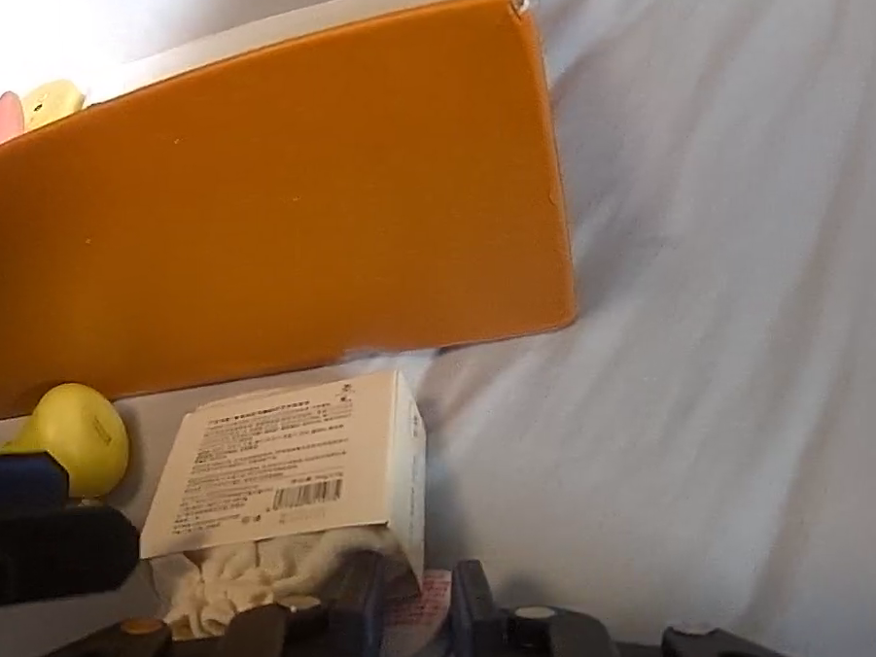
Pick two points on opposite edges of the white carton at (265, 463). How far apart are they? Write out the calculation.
Physical span ~ 6.3 cm
Opposite edges: (166, 460), (425, 469)
Span in pixels = sqrt((425 - 166)**2 + (469 - 460)**2) = 259 px
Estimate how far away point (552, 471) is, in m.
0.196
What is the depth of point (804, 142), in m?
0.226
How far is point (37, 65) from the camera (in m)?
0.328
